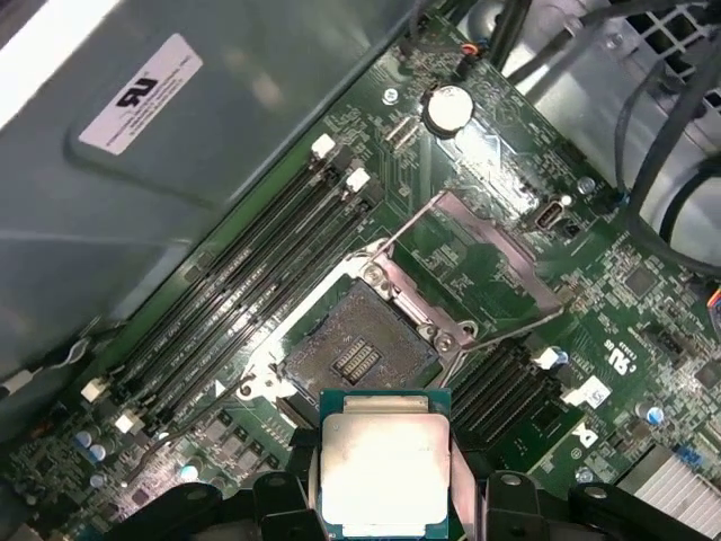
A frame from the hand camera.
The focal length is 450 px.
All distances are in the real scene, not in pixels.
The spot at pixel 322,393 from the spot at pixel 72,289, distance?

0.091 m.

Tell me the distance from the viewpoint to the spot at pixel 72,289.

0.149 m.

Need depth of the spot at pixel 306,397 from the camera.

0.210 m.

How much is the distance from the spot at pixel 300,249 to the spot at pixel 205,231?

0.045 m.

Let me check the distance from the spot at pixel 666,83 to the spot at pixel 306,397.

0.234 m.

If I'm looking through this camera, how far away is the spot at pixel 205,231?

0.206 m.

